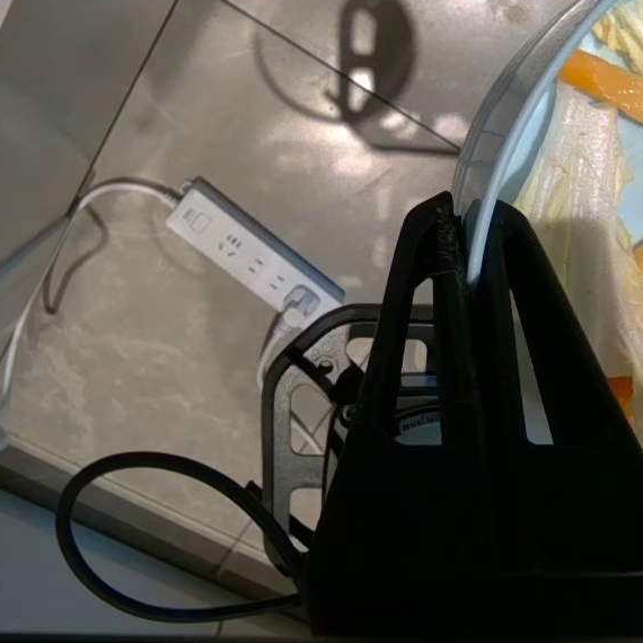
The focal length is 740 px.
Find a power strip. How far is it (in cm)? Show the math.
Location: (222, 231)
Edges: (236, 279), (271, 234)
Apparent span = sqrt((271 - 236)^2 + (279 - 234)^2) = 57 px
Actual span: about 6.3 cm
Distance from the camera = focal length * actual span / apparent span = 740 * 6.3 / 57 = 81.8 cm
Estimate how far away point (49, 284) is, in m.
0.844
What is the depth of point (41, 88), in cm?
44.3
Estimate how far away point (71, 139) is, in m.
0.578
